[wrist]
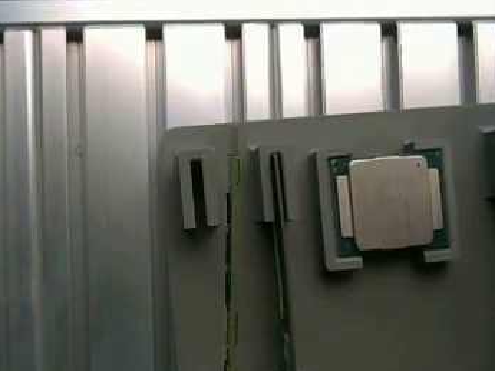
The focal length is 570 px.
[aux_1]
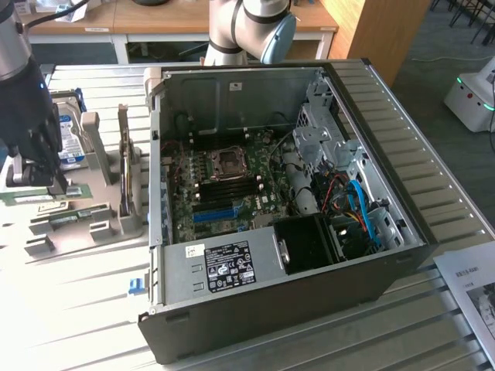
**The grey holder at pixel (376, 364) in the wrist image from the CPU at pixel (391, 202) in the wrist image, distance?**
Straight line: 0.080m.

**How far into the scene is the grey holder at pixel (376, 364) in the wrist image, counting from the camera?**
The depth is 0.278m.

